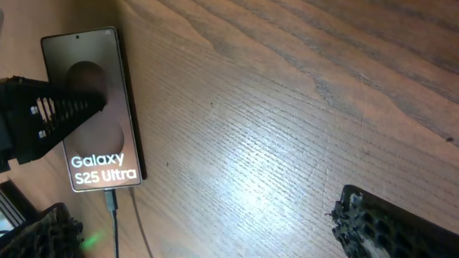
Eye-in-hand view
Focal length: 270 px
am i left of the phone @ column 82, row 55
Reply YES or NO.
NO.

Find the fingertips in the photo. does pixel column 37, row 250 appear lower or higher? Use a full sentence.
In the photo, pixel column 37, row 250 appears lower than the fingertips.

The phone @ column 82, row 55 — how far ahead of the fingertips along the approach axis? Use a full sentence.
The along-axis distance from the fingertips to the phone @ column 82, row 55 works out to 0.183 m.

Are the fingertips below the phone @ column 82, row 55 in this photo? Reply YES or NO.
YES.

